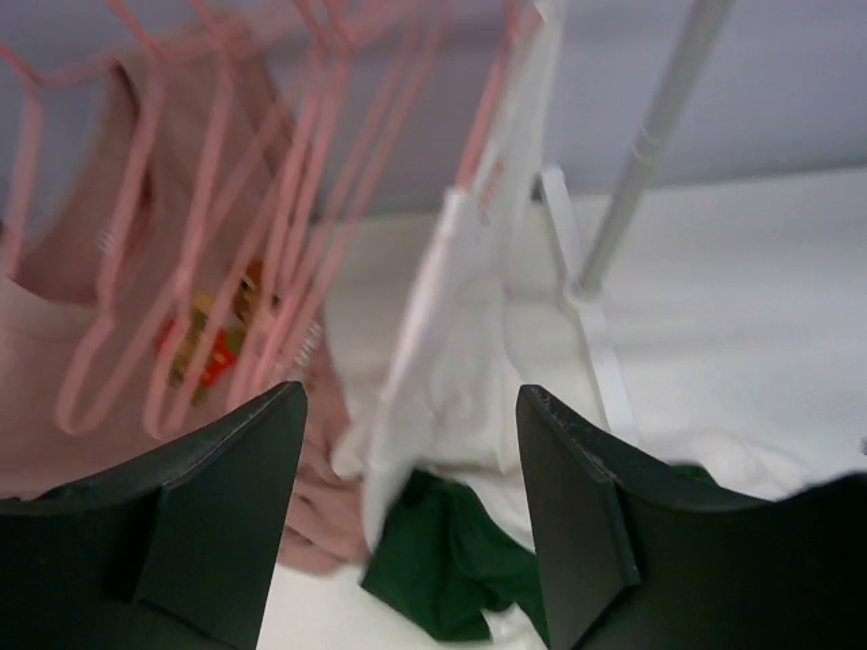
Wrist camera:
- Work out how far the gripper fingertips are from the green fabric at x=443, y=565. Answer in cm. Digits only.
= 34.7
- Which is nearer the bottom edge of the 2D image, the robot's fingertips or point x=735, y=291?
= the robot's fingertips
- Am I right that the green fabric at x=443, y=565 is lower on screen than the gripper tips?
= yes
